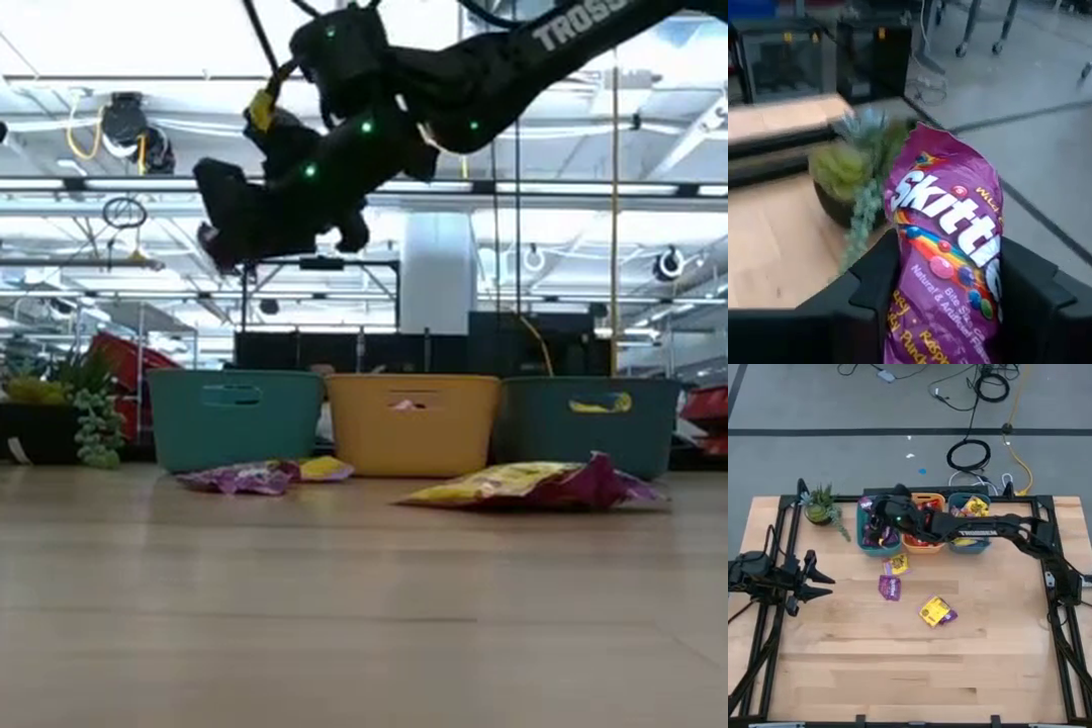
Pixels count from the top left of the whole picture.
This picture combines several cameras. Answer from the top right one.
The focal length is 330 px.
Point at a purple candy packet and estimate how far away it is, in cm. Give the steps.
Location: (946, 216)
Endpoints: (899, 243), (1000, 244)
Span in the image = √((1000 − 899)² + (244 − 243)²) = 101 px
Actual span ≈ 2.7 cm
Depth = focal length × actual span ÷ span in the image = 330 × 2.7 ÷ 101 = 8.8 cm
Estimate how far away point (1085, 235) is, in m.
1.696
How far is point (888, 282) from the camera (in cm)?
7.0
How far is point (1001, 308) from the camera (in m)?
0.082
